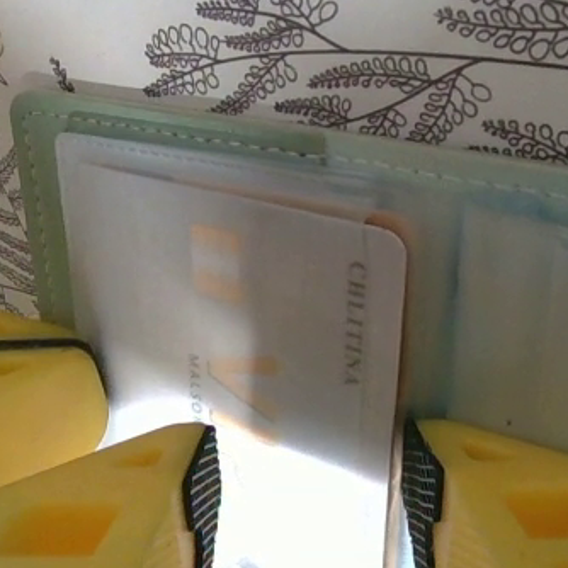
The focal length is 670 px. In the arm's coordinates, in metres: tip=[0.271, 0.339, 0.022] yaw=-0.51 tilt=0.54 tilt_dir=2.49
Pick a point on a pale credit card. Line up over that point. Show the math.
Pale credit card: at (240, 315)
Spot straight below the gripper: (324, 434)
Offset right in the picture ≈ -0.014 m
Offset up in the picture ≈ 0.015 m
Picture right, in the arm's axes = (cos(yaw), sin(yaw)) = (cos(-0.51), sin(-0.51)) = (0.873, -0.488)
Picture up, in the arm's axes = (-sin(yaw), cos(yaw)) = (0.488, 0.873)
Move = offset right * picture right + offset up * picture up = -0.014 * (0.873, -0.488) + 0.015 * (0.488, 0.873) = (-0.005, 0.020) m
New position = tip + move = (0.271, 0.339) + (-0.005, 0.020) = (0.266, 0.359) m
Distance to move = sqrt((-0.005)^2 + 0.020^2) = 0.021 m
Already lined up (within 0.02 m)? 0.021 >= 0.02, so no
